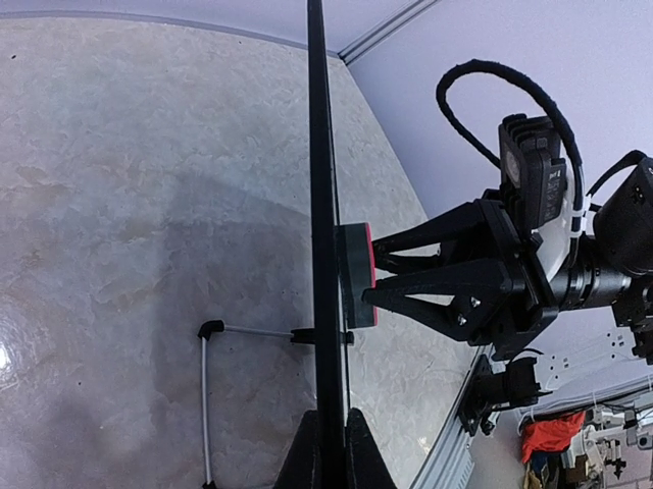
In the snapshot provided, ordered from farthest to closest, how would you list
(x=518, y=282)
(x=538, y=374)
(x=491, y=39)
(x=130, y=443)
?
(x=491, y=39)
(x=538, y=374)
(x=130, y=443)
(x=518, y=282)

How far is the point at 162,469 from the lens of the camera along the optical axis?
21.8cm

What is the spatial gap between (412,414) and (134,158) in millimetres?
474

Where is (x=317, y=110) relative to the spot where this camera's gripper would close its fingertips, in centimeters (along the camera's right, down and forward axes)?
(-0.4, -9.2, 1.0)

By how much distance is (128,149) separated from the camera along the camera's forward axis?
0.973 ft

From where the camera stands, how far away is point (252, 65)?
484mm

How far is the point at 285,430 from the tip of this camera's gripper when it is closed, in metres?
0.257

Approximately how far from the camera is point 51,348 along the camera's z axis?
19.5 centimetres

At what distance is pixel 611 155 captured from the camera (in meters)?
0.535

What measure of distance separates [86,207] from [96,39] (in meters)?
0.210

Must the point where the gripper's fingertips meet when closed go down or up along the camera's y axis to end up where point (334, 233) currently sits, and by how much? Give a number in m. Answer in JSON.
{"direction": "up", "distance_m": 0.054}

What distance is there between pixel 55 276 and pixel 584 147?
818 mm

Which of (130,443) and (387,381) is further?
(387,381)

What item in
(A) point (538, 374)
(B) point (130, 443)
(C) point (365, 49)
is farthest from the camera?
(C) point (365, 49)

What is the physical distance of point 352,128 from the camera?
2.092 ft

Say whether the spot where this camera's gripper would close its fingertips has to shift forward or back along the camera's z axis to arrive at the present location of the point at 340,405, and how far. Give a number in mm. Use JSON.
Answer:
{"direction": "back", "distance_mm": 19}

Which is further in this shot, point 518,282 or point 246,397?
point 246,397

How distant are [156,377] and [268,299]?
145 millimetres

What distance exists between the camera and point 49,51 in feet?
0.816

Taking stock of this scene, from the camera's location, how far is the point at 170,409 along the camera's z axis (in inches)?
9.67

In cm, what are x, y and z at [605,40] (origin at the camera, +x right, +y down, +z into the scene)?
(54.1, -40.0, 47.1)

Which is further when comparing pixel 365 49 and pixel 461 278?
pixel 365 49

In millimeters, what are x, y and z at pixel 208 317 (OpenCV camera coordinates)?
(-105, 64, 304)

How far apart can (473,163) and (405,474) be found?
0.607m

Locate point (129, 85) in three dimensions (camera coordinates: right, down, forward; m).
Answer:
(-0.210, -0.169, 0.315)

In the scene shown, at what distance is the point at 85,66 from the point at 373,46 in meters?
0.660

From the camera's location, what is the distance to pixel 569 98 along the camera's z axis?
55.5 centimetres
